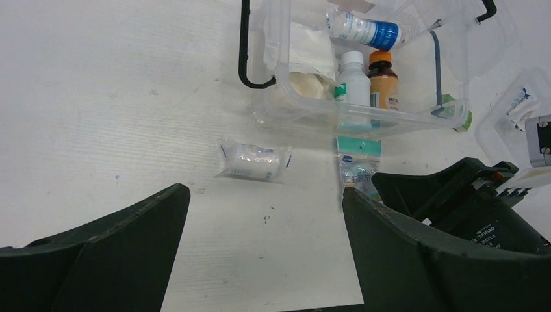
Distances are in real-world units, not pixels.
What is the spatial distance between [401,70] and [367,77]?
0.108 metres

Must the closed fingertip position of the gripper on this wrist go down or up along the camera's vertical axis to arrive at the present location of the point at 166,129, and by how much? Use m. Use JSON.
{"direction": "up", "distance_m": 0.050}

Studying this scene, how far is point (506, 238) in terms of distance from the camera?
23.0cm

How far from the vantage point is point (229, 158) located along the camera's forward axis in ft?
1.017

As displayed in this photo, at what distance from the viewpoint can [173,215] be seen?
0.127m

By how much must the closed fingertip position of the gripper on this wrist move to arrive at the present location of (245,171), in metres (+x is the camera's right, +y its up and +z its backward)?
(-0.026, 0.004, -0.160)

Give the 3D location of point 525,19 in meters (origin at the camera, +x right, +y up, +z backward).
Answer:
(0.495, 0.275, -0.547)

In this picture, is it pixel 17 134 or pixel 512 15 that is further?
pixel 512 15

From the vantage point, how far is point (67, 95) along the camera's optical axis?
278mm

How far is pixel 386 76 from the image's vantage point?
0.361 metres

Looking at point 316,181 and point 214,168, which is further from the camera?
point 316,181

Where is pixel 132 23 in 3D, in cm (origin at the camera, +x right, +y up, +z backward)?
(-15.5, 14.9, -30.5)

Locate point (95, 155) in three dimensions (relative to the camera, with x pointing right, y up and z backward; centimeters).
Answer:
(-18.0, 0.5, -28.2)

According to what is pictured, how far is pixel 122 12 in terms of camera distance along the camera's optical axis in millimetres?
302

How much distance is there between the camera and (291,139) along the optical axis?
356 millimetres

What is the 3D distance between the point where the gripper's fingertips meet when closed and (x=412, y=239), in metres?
0.084

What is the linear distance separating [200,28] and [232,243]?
0.832 ft

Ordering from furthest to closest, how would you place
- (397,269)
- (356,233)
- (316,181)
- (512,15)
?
(512,15)
(316,181)
(356,233)
(397,269)

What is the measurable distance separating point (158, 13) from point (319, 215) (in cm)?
30.6

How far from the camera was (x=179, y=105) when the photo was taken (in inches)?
12.36

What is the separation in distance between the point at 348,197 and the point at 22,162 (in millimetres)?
301

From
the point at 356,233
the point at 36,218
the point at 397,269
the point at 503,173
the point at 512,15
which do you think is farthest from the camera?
the point at 512,15

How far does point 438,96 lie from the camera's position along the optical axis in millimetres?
340

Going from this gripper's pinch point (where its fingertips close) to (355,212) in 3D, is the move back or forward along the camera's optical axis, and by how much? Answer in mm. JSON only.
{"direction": "back", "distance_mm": 24}

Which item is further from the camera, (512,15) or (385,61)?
(512,15)

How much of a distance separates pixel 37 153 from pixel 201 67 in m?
0.184
